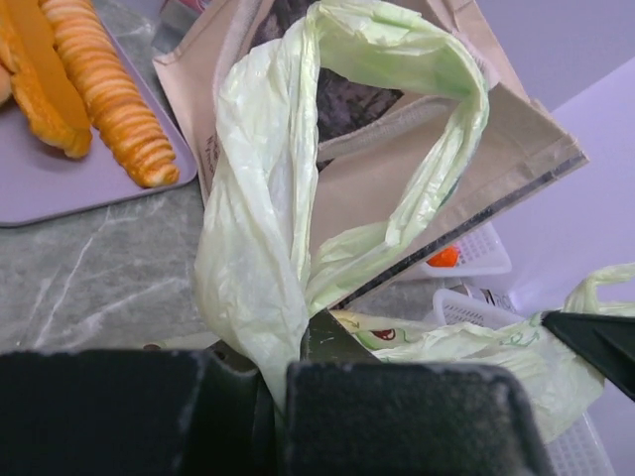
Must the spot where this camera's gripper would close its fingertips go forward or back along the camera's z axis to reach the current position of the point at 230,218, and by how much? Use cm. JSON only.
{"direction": "back", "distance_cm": 5.3}

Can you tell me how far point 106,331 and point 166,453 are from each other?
0.31 m

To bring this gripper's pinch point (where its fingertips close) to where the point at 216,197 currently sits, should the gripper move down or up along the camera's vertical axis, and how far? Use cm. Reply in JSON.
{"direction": "up", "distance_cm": 2.9}

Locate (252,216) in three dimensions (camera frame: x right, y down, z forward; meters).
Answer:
(-0.015, -0.006, 0.094)

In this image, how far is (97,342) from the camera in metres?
0.29

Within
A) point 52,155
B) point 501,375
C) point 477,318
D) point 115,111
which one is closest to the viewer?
point 501,375

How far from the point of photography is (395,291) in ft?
1.96

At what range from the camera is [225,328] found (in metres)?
0.09

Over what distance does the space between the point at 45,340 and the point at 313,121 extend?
265 mm

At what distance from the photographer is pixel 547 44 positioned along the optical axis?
0.67 meters

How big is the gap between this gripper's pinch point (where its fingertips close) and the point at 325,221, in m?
0.18

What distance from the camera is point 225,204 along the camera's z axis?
98 millimetres

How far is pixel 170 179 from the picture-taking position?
38.2 centimetres

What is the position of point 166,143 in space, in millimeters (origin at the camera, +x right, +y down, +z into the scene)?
(-150, -97, 386)

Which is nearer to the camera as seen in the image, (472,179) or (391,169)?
(472,179)

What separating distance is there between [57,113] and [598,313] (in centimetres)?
46.7

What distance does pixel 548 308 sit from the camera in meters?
0.74

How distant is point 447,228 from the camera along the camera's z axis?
0.906ft

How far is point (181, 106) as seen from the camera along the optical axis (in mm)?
445

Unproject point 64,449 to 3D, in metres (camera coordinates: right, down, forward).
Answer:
(-0.019, 0.016, 0.029)

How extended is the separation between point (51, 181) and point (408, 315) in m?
0.48

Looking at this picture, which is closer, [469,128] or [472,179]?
[469,128]

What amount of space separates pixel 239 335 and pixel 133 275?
0.29m

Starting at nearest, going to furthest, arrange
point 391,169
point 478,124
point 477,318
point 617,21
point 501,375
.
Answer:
point 501,375, point 478,124, point 391,169, point 477,318, point 617,21

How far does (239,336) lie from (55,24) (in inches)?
17.55

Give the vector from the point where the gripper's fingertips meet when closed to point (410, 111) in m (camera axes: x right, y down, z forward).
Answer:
(0.061, -0.093, 0.076)

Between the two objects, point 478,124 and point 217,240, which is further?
point 478,124
